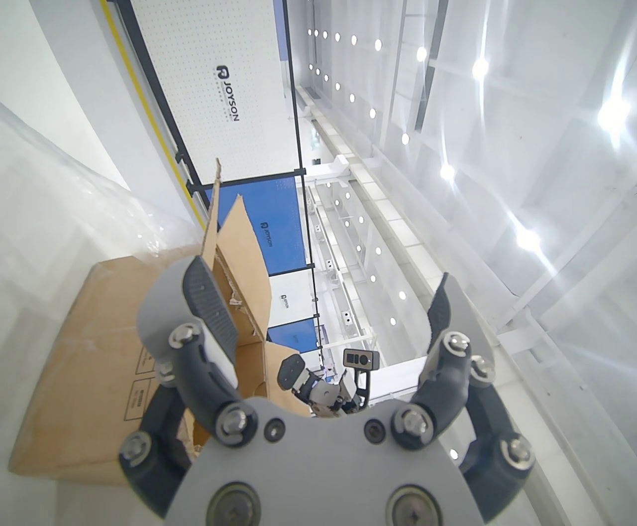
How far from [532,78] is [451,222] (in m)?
4.108

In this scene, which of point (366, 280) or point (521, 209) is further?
point (366, 280)

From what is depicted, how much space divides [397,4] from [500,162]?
6.408m

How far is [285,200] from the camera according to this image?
2.698 m

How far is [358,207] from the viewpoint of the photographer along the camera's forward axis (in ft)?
32.641

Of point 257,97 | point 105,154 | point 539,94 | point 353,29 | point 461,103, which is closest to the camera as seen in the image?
point 105,154

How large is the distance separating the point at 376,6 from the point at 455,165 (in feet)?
22.059

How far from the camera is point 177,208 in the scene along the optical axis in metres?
1.966

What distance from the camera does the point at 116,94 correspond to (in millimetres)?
1329

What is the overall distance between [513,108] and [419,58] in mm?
3701

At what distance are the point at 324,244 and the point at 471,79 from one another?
6704 millimetres

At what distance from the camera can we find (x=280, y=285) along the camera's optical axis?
12.115 feet

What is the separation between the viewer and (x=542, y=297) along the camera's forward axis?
578.7 cm

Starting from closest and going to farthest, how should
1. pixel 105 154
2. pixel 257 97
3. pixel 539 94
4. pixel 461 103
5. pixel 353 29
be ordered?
1. pixel 105 154
2. pixel 257 97
3. pixel 539 94
4. pixel 461 103
5. pixel 353 29

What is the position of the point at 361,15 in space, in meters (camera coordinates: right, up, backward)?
(1.441, 9.803, -8.788)

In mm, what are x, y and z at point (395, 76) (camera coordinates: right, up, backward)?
(2500, 6611, -8160)

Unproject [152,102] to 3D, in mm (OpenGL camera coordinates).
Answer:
(-1339, 1237, -1744)

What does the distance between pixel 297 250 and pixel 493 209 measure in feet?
19.716

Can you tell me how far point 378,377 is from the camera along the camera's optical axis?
6.420 metres

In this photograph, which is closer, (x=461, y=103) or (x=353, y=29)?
(x=461, y=103)

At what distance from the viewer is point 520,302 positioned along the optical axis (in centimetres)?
616.7

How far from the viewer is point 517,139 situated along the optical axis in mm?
5374

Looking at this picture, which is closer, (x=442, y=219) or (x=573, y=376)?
(x=573, y=376)
